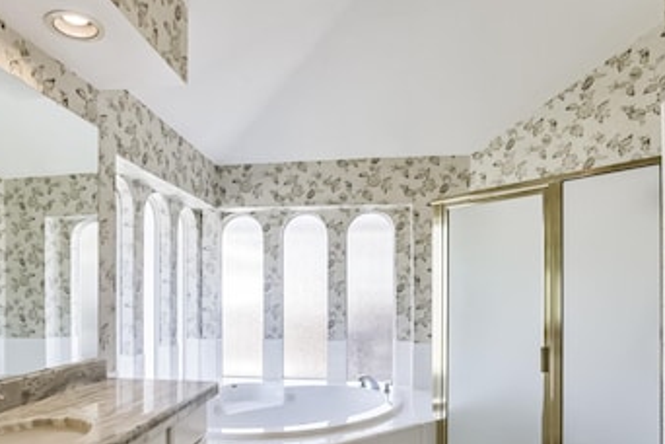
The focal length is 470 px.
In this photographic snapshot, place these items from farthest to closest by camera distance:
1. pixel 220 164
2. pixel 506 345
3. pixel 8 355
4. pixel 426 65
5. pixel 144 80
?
pixel 220 164
pixel 426 65
pixel 506 345
pixel 144 80
pixel 8 355

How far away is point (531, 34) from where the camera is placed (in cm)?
308

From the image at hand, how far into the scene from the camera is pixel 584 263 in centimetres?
231

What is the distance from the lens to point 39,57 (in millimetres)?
1812

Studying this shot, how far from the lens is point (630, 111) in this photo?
3.05 metres

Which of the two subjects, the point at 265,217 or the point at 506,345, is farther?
the point at 265,217

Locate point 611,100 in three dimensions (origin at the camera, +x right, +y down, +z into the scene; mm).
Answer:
(1620, -680, 3134)

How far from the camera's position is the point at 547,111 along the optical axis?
3.42 metres

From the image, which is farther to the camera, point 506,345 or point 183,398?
point 506,345

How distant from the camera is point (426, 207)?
151 inches

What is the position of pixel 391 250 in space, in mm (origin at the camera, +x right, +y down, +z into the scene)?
(464, 264, 4008)

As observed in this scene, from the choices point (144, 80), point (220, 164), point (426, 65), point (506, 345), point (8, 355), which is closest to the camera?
point (8, 355)

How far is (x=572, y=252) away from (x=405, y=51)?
1610mm

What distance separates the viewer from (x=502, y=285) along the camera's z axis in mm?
2592

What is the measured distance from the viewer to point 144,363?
288 centimetres

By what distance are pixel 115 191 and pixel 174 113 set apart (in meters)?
0.81

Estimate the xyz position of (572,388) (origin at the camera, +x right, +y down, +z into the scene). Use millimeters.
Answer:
(1110, 796, 2265)

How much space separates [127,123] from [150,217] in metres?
0.95

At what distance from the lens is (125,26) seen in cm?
170

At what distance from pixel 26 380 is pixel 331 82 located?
101 inches

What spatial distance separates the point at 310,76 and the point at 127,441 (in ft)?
8.72

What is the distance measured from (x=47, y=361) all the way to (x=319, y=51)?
7.83ft

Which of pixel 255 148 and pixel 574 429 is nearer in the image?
pixel 574 429
